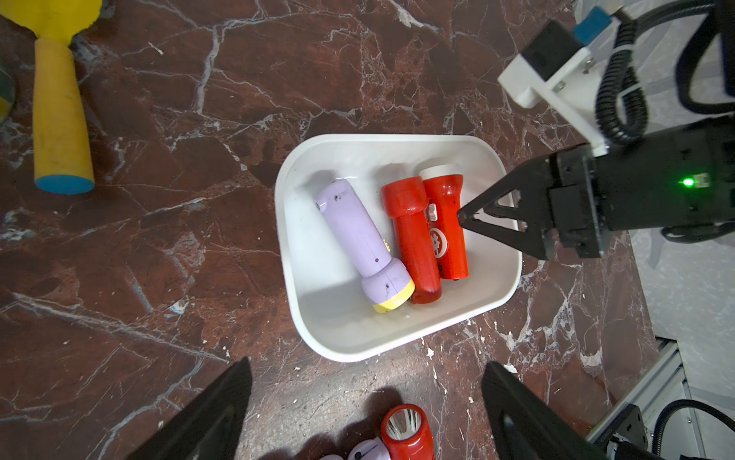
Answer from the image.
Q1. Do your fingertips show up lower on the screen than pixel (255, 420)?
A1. no

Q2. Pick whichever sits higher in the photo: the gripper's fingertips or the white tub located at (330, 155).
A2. the white tub located at (330, 155)

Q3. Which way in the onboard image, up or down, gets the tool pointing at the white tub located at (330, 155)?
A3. up

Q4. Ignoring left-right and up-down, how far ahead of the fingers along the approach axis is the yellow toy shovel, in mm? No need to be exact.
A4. 103 mm

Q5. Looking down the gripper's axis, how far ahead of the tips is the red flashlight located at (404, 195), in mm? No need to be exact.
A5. 176 mm

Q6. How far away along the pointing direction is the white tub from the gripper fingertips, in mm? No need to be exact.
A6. 163 mm

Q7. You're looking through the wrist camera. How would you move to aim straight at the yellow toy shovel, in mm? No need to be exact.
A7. left: 192 mm and up: 54 mm

